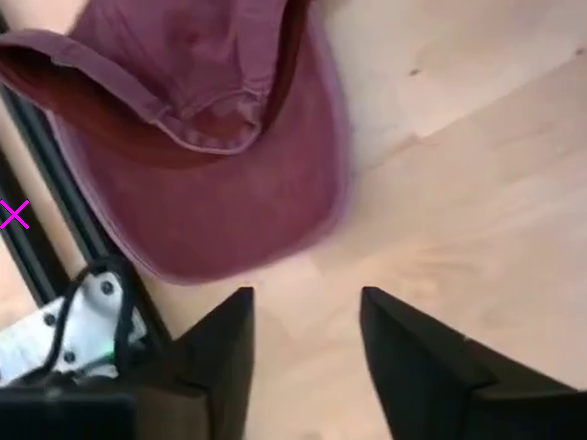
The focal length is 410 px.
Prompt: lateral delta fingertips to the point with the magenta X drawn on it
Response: 19.1 cm left

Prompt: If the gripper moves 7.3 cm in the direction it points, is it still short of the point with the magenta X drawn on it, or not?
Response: Yes

